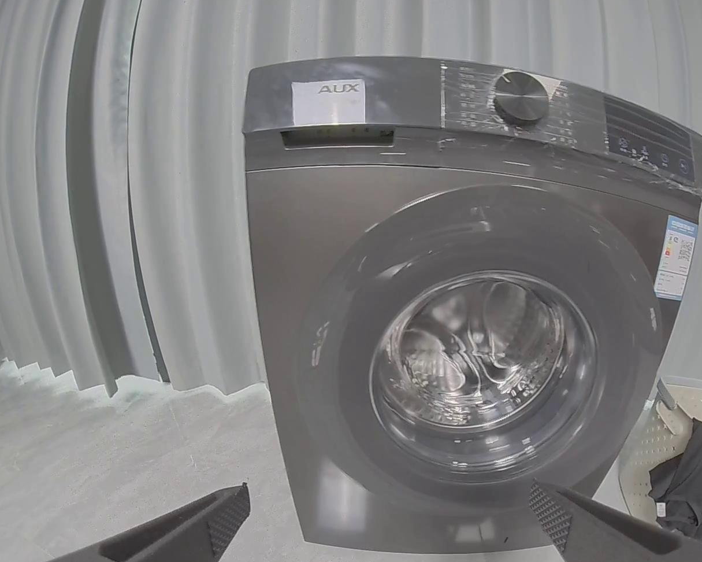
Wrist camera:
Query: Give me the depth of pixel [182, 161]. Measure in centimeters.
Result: 89.1 centimeters.
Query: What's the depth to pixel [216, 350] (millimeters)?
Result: 1026 millimeters.
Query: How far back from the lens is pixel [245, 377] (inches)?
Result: 43.3 inches.
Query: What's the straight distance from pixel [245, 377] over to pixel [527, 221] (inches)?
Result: 43.2 inches.
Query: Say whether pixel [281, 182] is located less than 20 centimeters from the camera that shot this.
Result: No.
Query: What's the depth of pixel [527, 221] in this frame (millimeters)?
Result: 276 millimeters.
